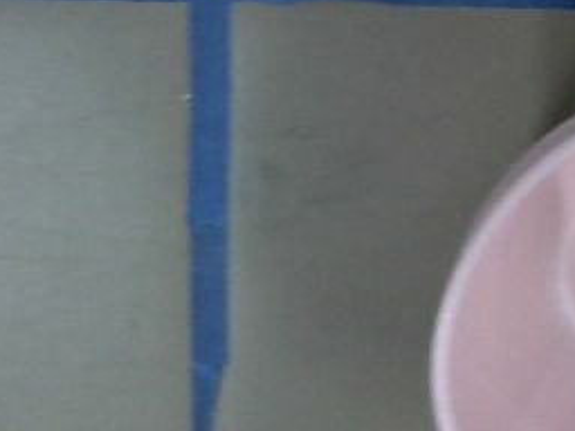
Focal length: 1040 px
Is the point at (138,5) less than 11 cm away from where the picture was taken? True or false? false
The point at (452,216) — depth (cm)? 23.6 cm
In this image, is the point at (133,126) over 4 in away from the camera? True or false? true
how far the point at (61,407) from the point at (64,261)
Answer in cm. 4.0 cm
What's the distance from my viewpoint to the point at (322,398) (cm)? 25.8 cm
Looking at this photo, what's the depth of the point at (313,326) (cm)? 25.1 cm
